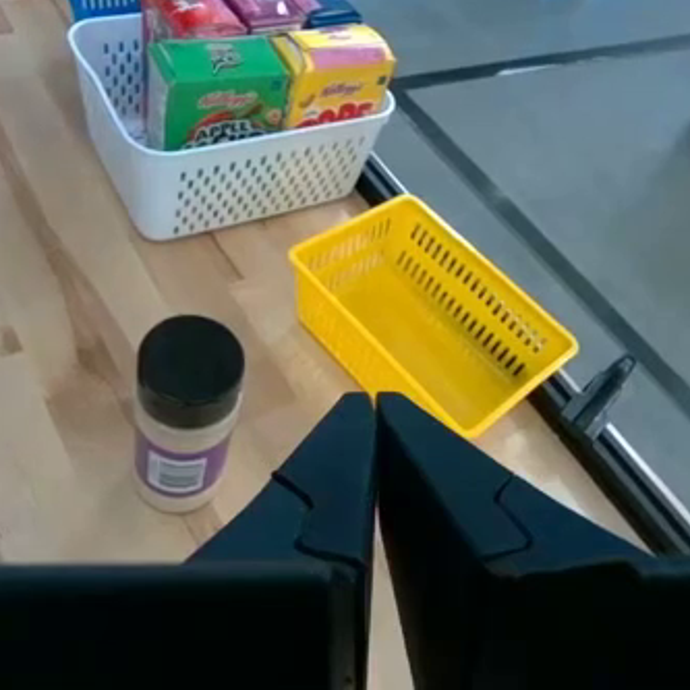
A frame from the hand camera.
How long is the yellow bin at (440, 336) in reality?
(A) 25in (B) 3in (C) 6in (D) 13in
(C) 6in
Tell me if the jar at (191, 355) would slide into a 0.83in opening without touching the sides.
(A) Yes (B) No
(B) No
Farther one, the yellow bin at (440, 336) or the jar at (191, 355)?
(A) the jar (B) the yellow bin
(B) the yellow bin
